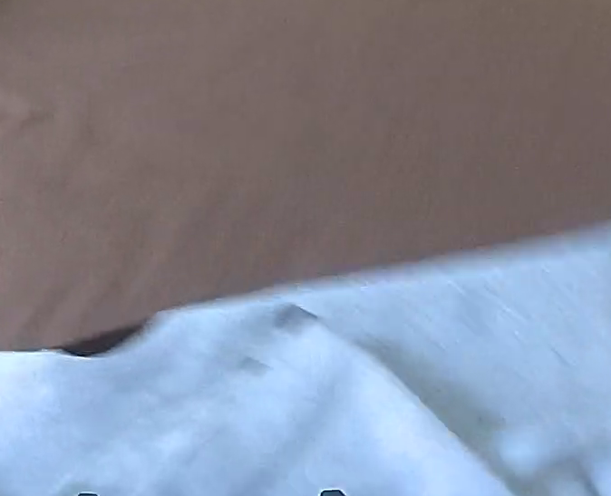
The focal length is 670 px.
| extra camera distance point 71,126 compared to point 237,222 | 5.2 centimeters |
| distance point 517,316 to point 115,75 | 20.0 centimeters |
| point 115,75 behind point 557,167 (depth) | 7.3 centimeters |
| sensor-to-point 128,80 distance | 28.1 centimeters |
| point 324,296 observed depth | 18.8 centimeters |
